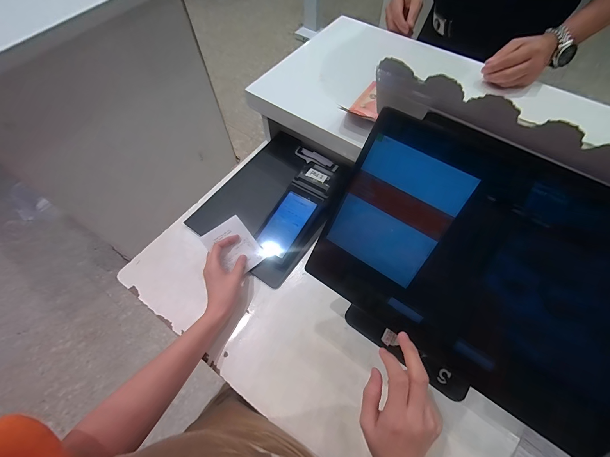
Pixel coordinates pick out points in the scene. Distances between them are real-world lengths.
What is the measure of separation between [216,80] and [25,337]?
1.875 metres

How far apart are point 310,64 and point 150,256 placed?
1.638 feet

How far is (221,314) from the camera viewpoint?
1.475 ft

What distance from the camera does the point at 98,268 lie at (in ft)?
4.413

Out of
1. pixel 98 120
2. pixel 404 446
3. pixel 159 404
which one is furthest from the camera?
pixel 98 120

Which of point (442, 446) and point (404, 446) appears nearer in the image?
point (404, 446)

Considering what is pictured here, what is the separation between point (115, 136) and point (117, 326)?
0.825 metres

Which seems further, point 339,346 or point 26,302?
point 26,302

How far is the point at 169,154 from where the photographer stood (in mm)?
1522

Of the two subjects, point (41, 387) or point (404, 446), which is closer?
point (404, 446)

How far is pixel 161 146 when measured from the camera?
1463 millimetres

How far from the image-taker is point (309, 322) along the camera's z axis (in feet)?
1.606

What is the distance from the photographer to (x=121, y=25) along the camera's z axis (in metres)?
0.839

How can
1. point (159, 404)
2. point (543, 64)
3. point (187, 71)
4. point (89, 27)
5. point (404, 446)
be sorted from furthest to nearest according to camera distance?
point (187, 71), point (89, 27), point (543, 64), point (159, 404), point (404, 446)

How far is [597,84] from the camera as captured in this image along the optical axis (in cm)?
192.6

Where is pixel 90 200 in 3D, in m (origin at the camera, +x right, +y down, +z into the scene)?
(-0.995, -0.130, 1.338)

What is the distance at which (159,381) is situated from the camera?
0.369 m

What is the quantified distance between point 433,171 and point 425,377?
0.692 ft

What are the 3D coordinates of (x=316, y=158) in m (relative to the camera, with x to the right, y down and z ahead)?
(0.026, -0.159, 0.659)

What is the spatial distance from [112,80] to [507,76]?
1189 millimetres

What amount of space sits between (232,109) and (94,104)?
1.223 meters

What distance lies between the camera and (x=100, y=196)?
4.467ft

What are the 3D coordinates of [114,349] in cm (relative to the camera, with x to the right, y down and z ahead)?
(-81.2, 51.8, 122.6)
